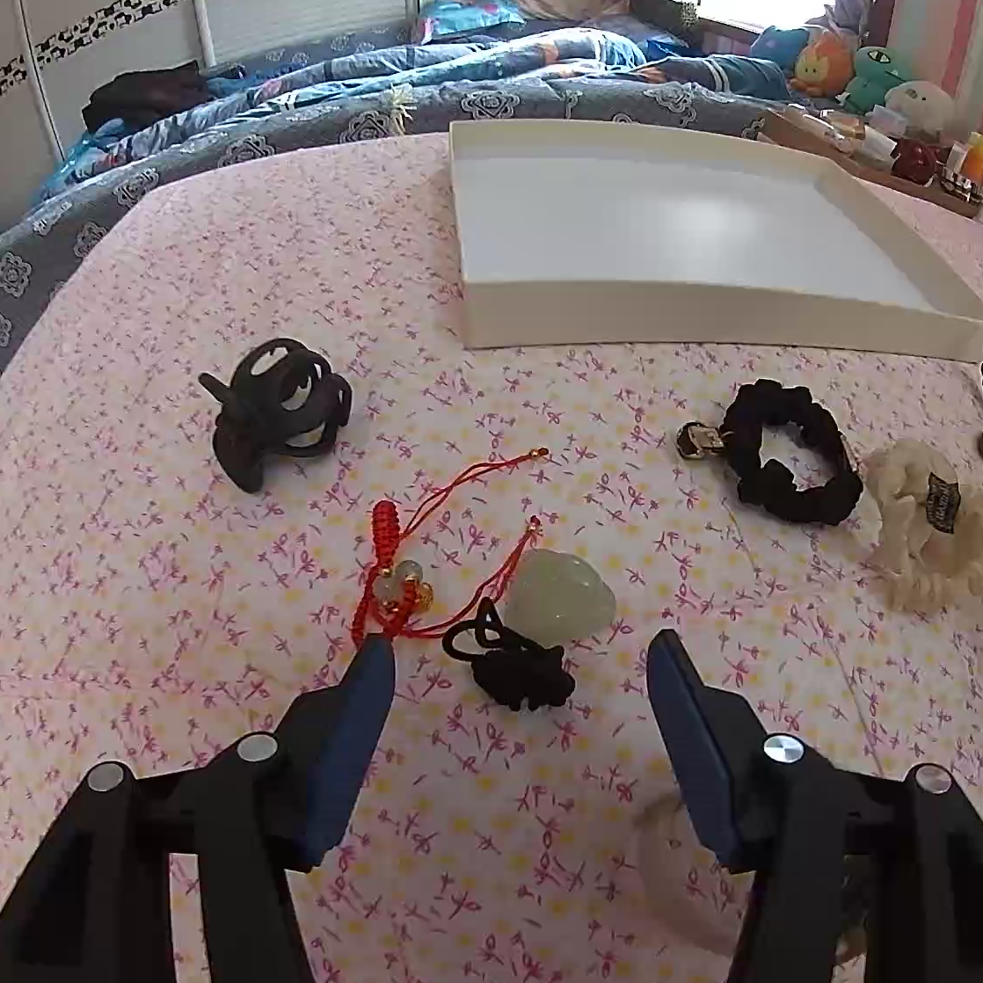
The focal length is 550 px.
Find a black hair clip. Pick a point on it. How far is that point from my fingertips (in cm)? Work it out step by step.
Where the fingertips would meet: at (515, 651), depth ≈ 13.1 cm
Black hair clip: at (515, 669), depth ≈ 14.0 cm
Forward = object depth - fingertip depth = 14.0 - 13.1 = 0.9 cm
Right of the fingertips ≈ 0.0 cm
Down from the fingertips ≈ 0.8 cm
Total distance = √(forward² + right² + down²) = √(0.9² + 0.0² + 0.8²) = 1.2 cm
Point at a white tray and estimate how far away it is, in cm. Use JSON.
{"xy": [593, 232], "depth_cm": 28.5}
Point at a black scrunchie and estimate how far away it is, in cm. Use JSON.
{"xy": [764, 403], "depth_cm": 19.3}
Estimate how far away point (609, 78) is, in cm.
77.0
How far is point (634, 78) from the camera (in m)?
0.759
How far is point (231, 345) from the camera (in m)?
0.229
